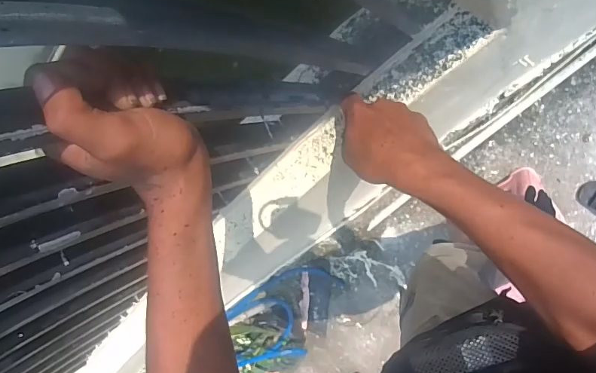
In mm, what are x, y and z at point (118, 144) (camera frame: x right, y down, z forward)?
(-87, -23, 216)

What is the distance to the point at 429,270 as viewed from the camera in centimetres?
84.8

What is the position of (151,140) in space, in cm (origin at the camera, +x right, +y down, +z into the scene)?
(-7.5, -2.6, 23.2)

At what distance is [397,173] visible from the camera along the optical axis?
0.38 meters

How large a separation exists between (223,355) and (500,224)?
0.731 feet

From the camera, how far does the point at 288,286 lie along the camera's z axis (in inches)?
80.00

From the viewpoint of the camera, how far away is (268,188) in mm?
604

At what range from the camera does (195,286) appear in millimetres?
278

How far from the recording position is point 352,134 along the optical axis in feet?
1.40

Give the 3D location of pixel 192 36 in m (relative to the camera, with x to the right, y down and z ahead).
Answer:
(-0.057, -0.081, 0.236)

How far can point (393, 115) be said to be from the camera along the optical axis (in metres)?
0.42

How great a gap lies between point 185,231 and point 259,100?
0.16m

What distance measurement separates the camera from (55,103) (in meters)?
0.19

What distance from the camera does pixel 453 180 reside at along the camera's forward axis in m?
0.35
